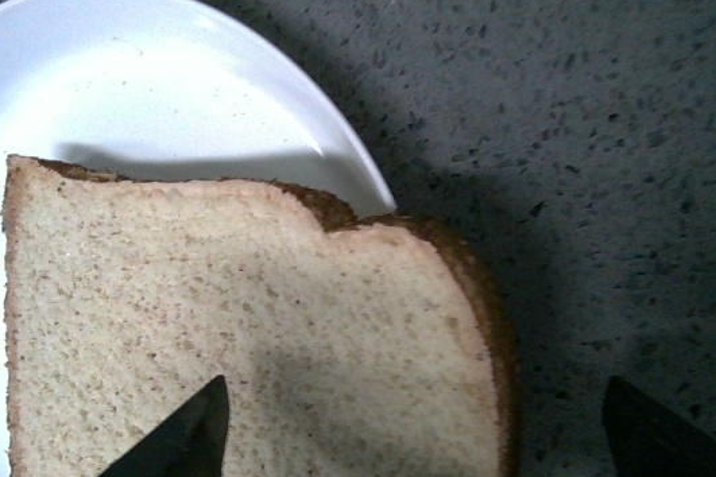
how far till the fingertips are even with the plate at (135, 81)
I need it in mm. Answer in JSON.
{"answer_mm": 70}
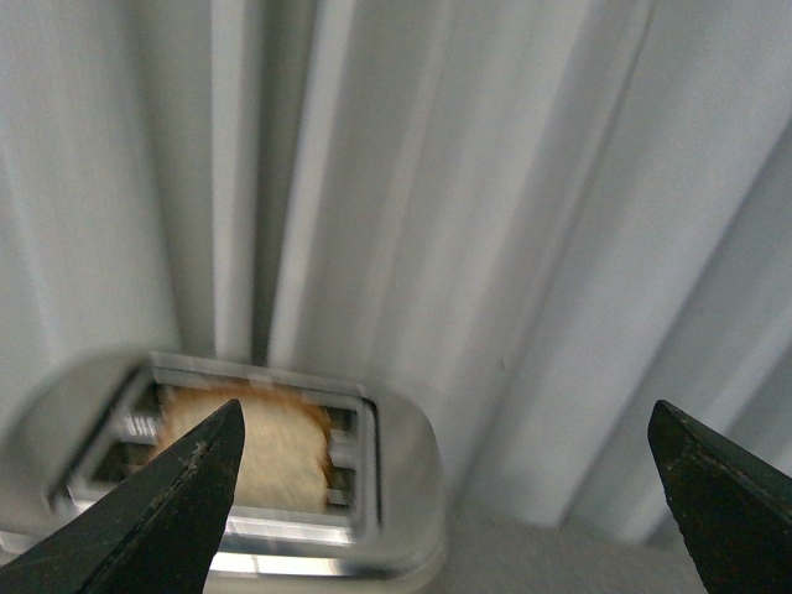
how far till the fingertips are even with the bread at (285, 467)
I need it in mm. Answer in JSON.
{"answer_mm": 118}
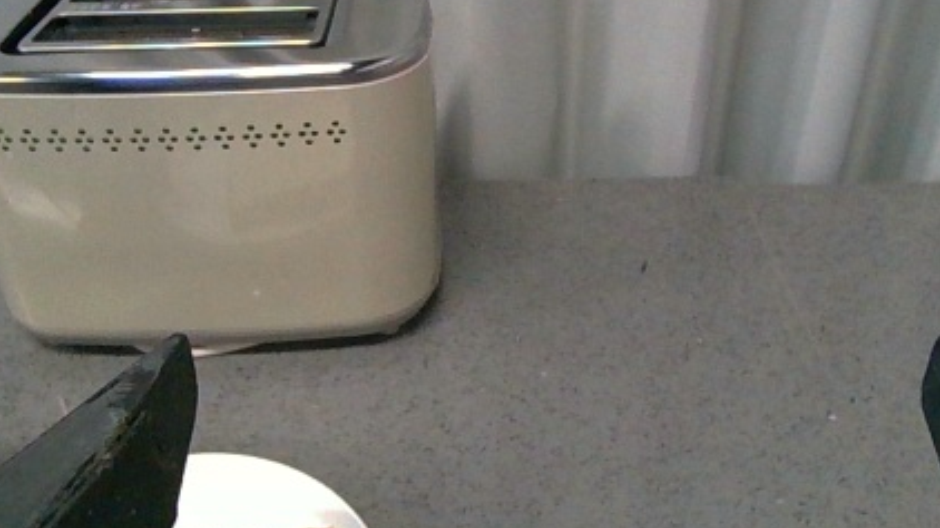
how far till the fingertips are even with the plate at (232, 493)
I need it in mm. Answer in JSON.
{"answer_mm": 206}
